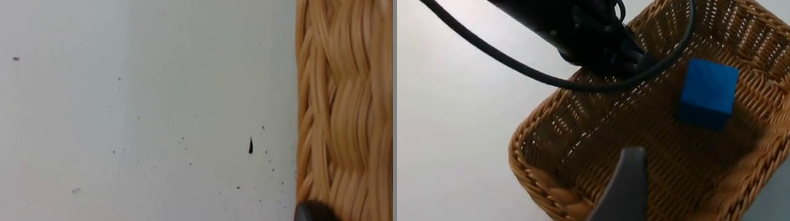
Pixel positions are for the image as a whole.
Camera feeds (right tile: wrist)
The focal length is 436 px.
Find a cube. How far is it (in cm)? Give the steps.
Pixel: (707, 92)
Opposite edges: (702, 125), (716, 63)
Span in the image = √((716 - 702)² + (125 - 63)²) = 64 px
Actual span ≈ 6.6 cm
Depth = focal length · actual span / span in the image = 436 · 6.6 / 64 = 45.0 cm
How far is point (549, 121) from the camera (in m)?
0.419
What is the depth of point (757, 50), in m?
0.492
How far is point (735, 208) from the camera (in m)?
0.364
